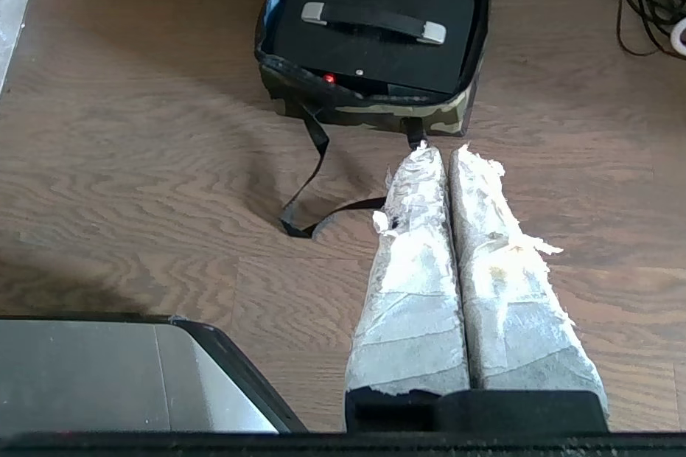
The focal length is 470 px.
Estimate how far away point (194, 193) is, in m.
0.731
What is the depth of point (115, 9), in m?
0.830
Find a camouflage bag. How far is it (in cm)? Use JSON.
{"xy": [373, 107], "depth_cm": 60.6}
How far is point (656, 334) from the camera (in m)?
0.661
